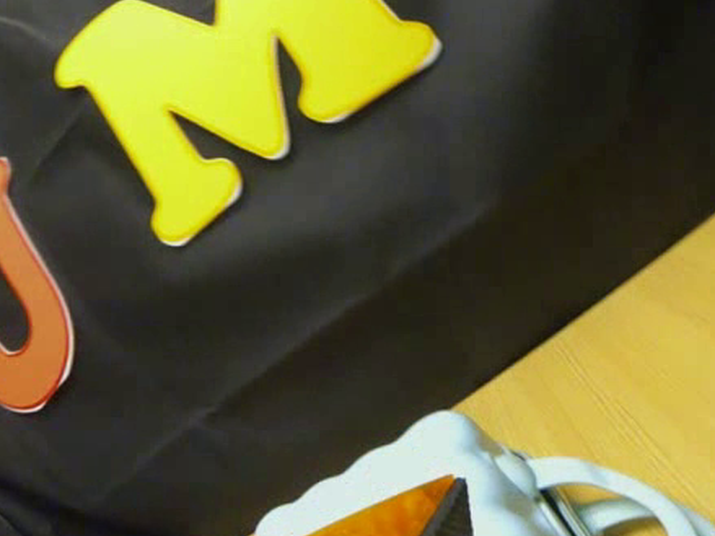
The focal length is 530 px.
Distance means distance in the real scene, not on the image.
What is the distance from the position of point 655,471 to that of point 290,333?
14.07 inches

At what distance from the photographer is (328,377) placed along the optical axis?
525 millimetres

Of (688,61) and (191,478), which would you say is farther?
(191,478)

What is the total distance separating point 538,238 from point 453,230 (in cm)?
8.6

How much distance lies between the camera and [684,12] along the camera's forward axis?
0.40 m

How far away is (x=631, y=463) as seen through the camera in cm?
29.8

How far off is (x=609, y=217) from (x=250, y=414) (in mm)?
452

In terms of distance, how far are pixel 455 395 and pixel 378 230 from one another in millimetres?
214

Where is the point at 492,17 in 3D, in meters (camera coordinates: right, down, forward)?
(0.101, -0.264, 0.419)

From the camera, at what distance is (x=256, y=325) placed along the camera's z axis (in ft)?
1.68

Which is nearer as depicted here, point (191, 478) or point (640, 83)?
point (640, 83)

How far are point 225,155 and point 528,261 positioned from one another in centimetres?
31.7

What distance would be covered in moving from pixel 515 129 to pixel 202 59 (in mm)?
313

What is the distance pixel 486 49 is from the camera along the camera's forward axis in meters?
0.43

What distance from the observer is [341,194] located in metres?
0.47

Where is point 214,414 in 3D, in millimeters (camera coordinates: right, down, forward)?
(-175, 174, 548)

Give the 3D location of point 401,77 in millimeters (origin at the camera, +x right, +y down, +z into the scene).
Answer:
(27, -190, 437)

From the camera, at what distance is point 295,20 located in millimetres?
428

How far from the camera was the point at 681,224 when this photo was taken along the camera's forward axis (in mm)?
462

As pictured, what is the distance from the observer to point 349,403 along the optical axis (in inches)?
20.98

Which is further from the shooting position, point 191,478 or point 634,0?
point 191,478
